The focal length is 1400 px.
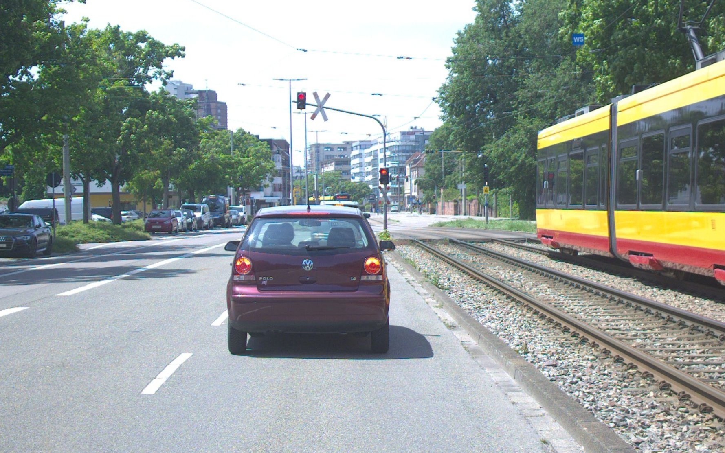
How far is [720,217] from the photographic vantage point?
65.0ft

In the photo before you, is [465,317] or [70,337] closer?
[70,337]

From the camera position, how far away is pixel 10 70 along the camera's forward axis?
163 ft

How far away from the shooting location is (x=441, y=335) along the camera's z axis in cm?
1593

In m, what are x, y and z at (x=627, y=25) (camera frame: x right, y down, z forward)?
(9.89, -7.46, 52.22)

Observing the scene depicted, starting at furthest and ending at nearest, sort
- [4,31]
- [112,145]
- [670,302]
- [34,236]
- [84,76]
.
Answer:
[112,145], [84,76], [34,236], [4,31], [670,302]

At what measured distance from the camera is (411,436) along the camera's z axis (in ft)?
29.8

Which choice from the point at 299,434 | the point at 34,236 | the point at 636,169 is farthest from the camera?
the point at 34,236

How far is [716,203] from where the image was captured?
19.9m

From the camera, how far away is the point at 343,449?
8.64 metres

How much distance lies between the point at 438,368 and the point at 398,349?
0.68 m

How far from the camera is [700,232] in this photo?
20.9m

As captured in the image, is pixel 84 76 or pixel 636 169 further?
pixel 84 76

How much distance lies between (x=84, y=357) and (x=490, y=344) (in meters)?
4.29

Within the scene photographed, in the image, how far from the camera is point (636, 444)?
8434mm

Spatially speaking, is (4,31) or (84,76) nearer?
(4,31)

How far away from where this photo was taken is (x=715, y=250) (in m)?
20.2

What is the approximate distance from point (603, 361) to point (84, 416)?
217 inches

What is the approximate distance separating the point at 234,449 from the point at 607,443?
2.26 meters

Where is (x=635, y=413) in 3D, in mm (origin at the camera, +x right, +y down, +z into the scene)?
(1924, 1312, 9863)

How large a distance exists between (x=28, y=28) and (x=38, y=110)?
5.99 meters

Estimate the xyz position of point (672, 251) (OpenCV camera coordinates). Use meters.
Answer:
(5.09, 0.41, 22.98)

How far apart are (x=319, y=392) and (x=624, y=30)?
41.7 m
